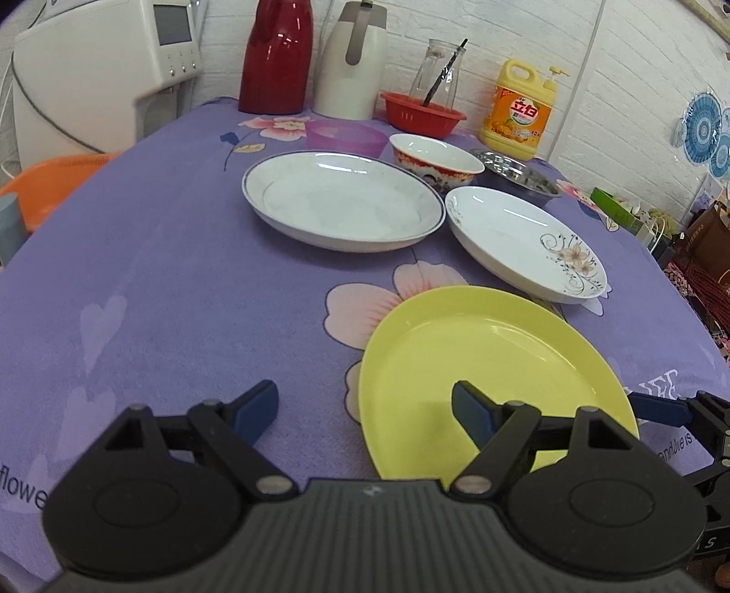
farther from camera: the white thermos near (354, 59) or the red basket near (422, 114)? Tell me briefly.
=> I think the red basket.
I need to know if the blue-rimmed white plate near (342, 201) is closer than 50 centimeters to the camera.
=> Yep
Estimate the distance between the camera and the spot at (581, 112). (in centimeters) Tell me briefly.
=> I'd say 72.3 centimeters.
